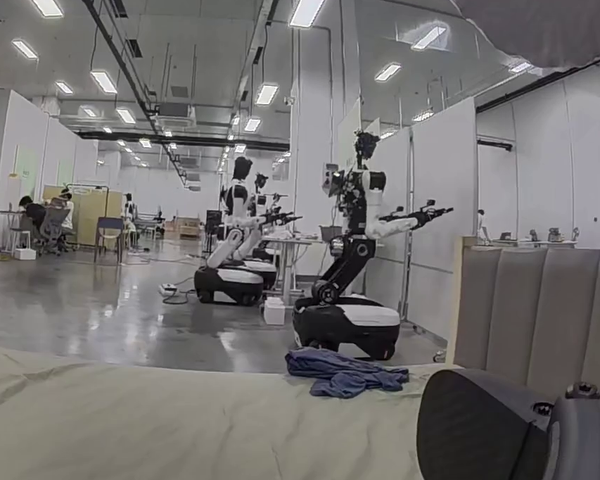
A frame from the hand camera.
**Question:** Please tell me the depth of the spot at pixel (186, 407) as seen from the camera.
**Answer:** It's 76 cm away.

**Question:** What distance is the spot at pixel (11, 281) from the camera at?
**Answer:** Depth: 379 cm.

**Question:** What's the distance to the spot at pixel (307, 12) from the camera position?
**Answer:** The depth is 452 cm.

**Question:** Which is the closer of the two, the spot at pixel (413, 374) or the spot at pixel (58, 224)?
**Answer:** Looks like the spot at pixel (413, 374).

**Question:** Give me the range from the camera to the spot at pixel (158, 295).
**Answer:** 434 cm.

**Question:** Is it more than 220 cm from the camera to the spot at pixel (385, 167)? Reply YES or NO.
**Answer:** YES.

